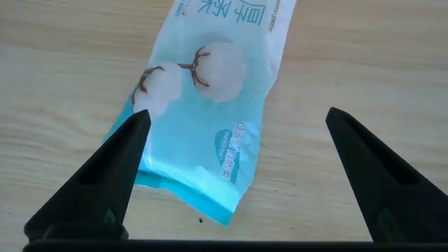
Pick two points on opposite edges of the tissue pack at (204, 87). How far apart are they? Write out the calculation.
Actual size ≈ 11.1 cm
Edges: (149, 61), (262, 114)
Size in pixels = √((262 - 149)² + (114 - 61)²) = 125 px
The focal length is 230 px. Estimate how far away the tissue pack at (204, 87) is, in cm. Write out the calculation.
Depth = focal length × actual size / size in pixels = 230 × 11.1 / 125 = 20.4 cm
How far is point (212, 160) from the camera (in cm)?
18.3
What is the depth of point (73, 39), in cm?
27.4
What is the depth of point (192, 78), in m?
0.199
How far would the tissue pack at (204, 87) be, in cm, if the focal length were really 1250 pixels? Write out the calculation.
Depth = focal length × actual size / size in pixels = 1250 × 11.1 / 125 = 111.0 cm
